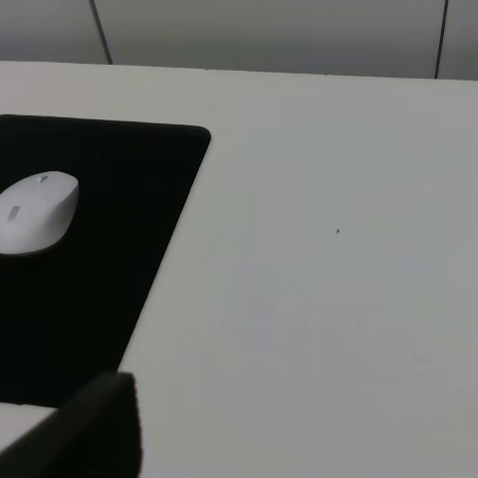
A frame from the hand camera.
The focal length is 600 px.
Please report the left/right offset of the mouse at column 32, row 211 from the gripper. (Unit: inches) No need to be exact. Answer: left 9 inches
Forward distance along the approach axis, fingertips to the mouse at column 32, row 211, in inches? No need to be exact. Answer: 15 inches
